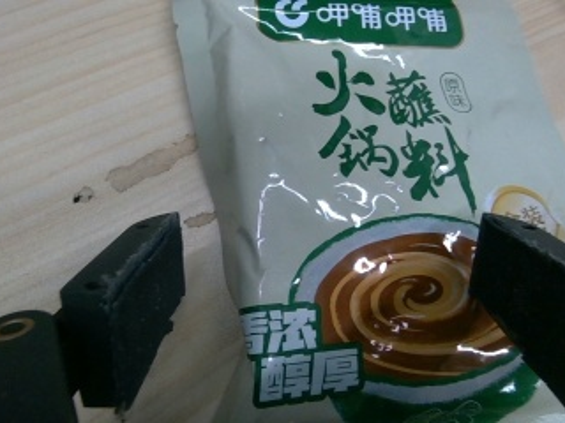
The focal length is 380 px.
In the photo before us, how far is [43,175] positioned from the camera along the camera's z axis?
0.117 m

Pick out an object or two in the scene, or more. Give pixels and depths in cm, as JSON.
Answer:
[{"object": "packet", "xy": [378, 219], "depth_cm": 10.4}]

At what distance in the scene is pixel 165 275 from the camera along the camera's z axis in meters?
0.082

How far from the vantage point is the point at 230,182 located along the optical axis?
4.36 inches

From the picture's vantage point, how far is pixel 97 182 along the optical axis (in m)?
0.117

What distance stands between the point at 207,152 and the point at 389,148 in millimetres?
55

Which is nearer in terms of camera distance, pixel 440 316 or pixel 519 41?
pixel 440 316

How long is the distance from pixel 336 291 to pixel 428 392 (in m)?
0.033

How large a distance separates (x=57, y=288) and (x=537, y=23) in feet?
0.622

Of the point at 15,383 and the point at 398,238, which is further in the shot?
the point at 398,238

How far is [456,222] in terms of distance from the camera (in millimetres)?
107

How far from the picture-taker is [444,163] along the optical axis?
0.380 ft

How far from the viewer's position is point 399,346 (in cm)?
9.4

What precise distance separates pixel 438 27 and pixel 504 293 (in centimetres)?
10.2

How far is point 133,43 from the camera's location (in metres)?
0.135

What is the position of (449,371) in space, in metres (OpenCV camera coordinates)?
(0.041, 0.039, 0.093)

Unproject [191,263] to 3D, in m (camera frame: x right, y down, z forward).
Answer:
(-0.026, 0.015, 0.110)

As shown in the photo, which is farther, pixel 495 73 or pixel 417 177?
pixel 495 73
